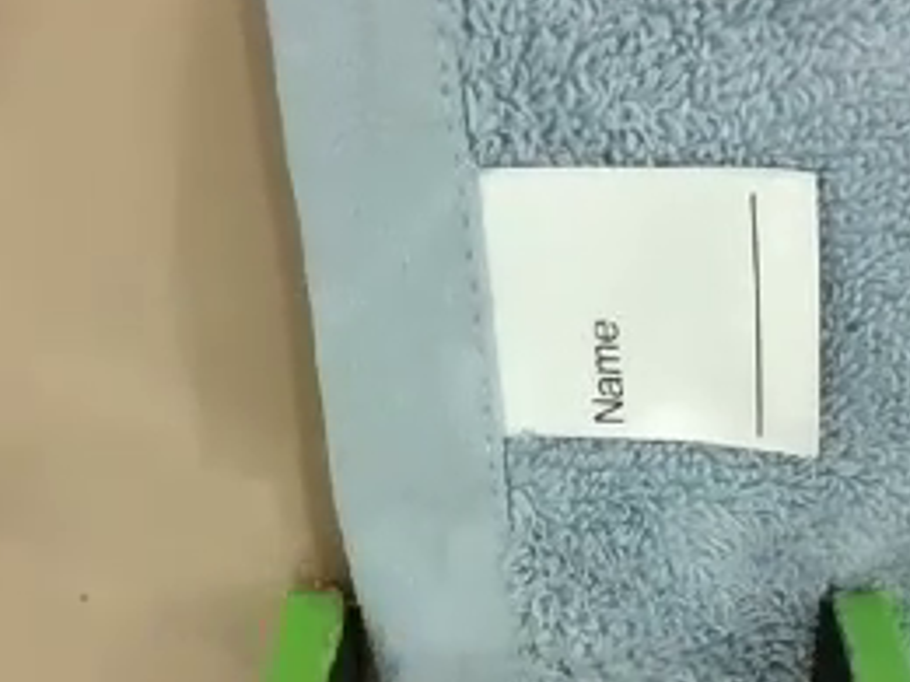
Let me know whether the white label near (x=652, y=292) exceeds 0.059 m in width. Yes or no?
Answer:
No
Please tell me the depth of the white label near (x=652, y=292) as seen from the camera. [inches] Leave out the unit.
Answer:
5.2
